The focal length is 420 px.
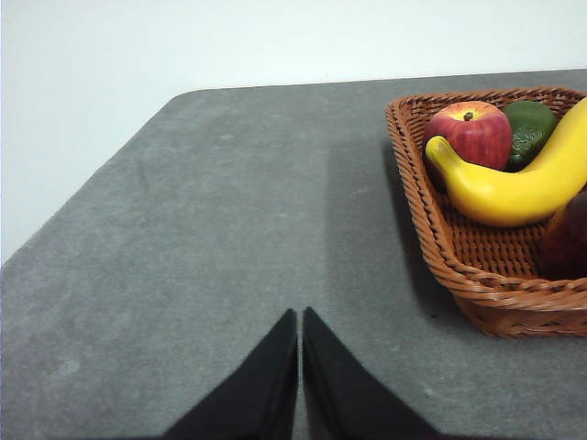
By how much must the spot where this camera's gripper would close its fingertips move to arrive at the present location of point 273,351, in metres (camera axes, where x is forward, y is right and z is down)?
(-0.028, -0.007, 0.000)

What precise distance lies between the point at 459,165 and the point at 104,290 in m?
0.270

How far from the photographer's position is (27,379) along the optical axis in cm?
24.9

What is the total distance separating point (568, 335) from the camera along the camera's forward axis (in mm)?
242

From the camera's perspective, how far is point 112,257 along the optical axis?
1.122 feet

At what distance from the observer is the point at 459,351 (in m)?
0.244

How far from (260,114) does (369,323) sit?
0.418m

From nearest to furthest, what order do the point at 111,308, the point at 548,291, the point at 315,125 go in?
the point at 548,291
the point at 111,308
the point at 315,125

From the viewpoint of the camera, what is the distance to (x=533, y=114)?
1.190ft

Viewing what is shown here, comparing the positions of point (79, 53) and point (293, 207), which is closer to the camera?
point (293, 207)

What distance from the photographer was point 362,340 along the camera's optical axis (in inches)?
10.04

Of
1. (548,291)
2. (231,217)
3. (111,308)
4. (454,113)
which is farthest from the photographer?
(231,217)

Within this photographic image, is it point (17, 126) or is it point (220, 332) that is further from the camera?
point (17, 126)

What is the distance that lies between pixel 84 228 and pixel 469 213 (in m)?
0.327

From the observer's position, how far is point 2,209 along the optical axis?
2.810 feet

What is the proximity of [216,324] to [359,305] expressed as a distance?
0.096 m

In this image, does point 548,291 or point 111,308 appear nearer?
point 548,291

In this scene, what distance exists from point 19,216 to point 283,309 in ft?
2.692

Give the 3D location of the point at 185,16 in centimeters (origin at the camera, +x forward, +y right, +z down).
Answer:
(65.8, -18.0, -32.1)

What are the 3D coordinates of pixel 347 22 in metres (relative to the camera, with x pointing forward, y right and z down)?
(0.653, 0.073, -0.309)

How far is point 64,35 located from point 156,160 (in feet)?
1.219

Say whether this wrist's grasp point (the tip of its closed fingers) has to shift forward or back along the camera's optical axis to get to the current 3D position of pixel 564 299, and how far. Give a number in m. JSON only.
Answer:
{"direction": "forward", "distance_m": 0.072}

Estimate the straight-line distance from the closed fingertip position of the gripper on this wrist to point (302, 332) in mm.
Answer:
145

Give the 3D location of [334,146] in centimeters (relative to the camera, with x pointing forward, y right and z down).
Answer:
(49.0, 4.0, -8.8)

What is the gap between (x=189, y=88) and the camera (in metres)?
0.718

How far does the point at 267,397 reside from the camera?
7.7 centimetres

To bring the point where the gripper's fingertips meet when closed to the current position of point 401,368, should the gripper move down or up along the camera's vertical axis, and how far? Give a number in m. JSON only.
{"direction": "down", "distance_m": 0.055}
